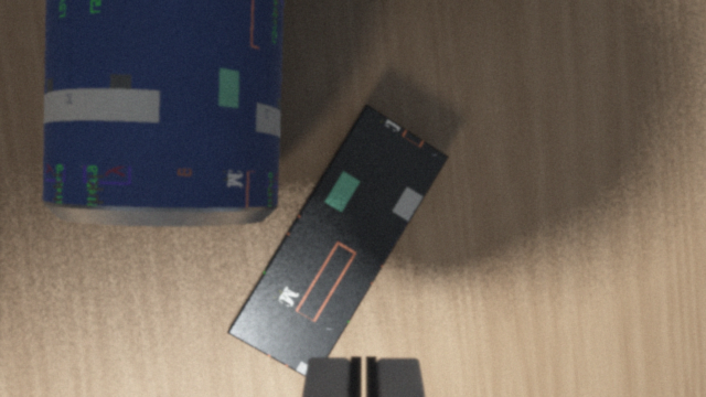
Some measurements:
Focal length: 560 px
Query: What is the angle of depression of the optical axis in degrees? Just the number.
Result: 83
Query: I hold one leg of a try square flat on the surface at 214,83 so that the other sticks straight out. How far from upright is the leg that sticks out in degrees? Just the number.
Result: 30
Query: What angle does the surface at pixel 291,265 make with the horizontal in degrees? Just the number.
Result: 0
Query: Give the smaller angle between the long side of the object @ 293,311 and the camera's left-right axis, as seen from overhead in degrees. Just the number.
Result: 59
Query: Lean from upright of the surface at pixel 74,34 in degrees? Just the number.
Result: 59
